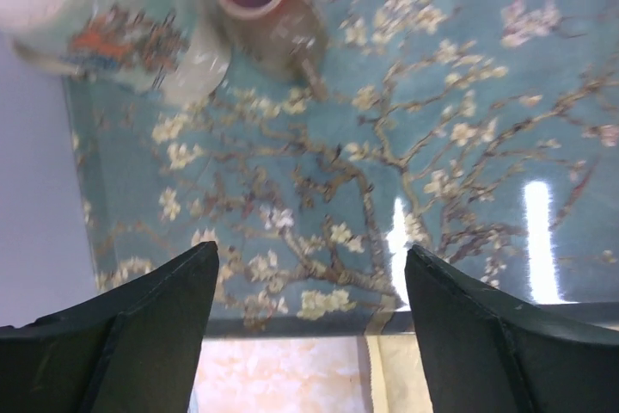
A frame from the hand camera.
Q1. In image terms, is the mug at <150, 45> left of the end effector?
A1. yes

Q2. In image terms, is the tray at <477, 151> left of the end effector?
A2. no

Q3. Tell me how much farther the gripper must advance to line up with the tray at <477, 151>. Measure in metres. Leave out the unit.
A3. 0.120

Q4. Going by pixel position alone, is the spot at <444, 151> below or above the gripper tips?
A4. above

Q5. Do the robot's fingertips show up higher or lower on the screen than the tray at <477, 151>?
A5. lower

